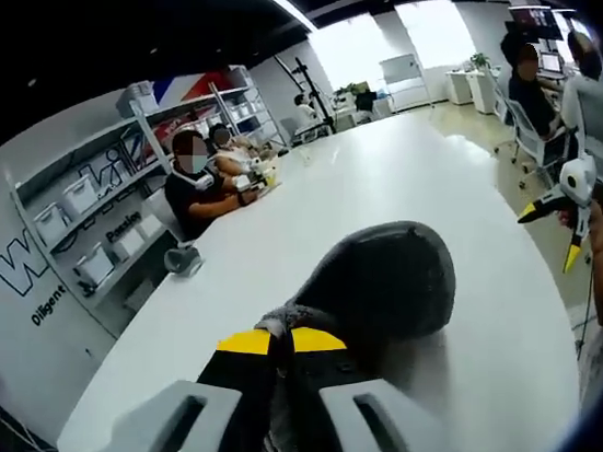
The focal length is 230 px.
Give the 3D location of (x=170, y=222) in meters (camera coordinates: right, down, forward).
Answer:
(-0.914, -0.019, 1.431)

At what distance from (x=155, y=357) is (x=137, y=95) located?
102.24 inches

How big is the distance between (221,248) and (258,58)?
5.51 m

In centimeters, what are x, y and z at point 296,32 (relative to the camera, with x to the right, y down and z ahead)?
(-5.6, -453.5, 401.7)

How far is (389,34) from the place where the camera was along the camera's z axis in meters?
3.77

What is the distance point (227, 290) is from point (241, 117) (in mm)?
3535

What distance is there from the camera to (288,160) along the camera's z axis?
63.58 inches

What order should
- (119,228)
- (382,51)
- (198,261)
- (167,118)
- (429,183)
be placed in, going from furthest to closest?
1. (382,51)
2. (167,118)
3. (119,228)
4. (198,261)
5. (429,183)

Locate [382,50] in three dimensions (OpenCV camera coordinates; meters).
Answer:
(1.989, -4.108, 4.062)

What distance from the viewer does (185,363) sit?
422 mm

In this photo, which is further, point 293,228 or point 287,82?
point 287,82

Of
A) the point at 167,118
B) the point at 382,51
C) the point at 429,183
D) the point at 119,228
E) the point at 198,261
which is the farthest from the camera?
the point at 382,51

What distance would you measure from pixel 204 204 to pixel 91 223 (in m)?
1.61

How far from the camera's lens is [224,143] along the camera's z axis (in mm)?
2327

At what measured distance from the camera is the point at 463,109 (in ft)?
11.92

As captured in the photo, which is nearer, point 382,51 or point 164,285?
point 164,285

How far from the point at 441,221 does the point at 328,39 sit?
18.721ft

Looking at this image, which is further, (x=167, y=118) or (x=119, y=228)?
(x=167, y=118)

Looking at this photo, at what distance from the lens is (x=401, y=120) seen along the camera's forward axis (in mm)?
1330

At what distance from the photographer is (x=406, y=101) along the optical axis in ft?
15.76

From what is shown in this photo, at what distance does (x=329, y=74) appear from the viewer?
463.8cm

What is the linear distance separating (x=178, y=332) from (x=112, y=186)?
2359 mm

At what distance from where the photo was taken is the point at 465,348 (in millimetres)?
249
